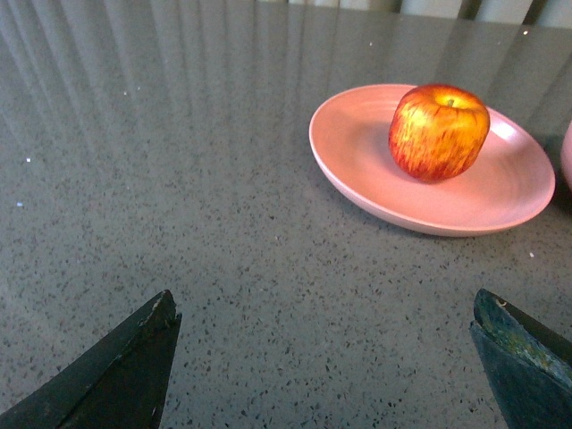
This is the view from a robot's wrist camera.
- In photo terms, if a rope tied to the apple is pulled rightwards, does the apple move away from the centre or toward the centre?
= away from the centre
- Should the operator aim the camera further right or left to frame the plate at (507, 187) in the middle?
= right
